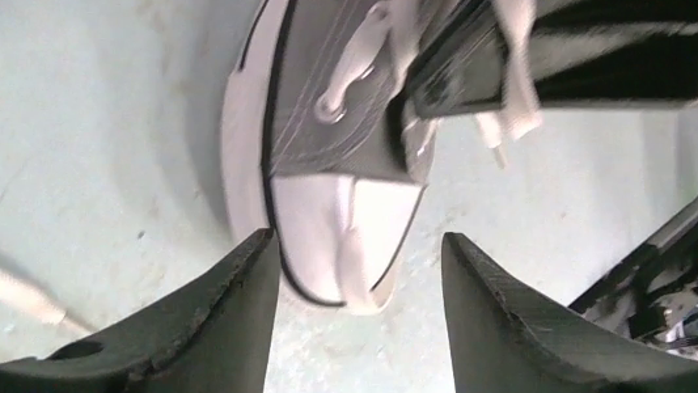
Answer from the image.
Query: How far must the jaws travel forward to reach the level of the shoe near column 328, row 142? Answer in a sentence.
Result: The remaining forward travel before the fingers are even with the shoe near column 328, row 142 is 44mm.
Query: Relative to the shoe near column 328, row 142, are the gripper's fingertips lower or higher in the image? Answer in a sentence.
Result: In the image, the gripper's fingertips appear lower than the shoe near column 328, row 142.
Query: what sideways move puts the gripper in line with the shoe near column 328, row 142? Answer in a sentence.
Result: I need to move sideways to line up with the shoe near column 328, row 142, and the move is 10mm to the left.
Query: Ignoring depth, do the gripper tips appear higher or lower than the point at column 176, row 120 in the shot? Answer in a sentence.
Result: The gripper tips are lower in the shot.
